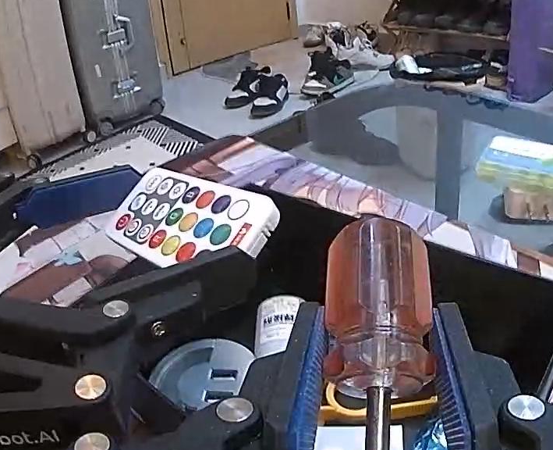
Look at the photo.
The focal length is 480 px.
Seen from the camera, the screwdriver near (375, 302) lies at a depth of 11 centimetres.
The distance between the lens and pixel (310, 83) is 186 centimetres.
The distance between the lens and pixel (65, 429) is 9 centimetres.
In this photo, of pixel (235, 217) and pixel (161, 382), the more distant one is pixel (161, 382).
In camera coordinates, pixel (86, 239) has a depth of 38 centimetres.
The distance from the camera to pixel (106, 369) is 10 centimetres.
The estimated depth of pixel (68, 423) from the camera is 9 centimetres.
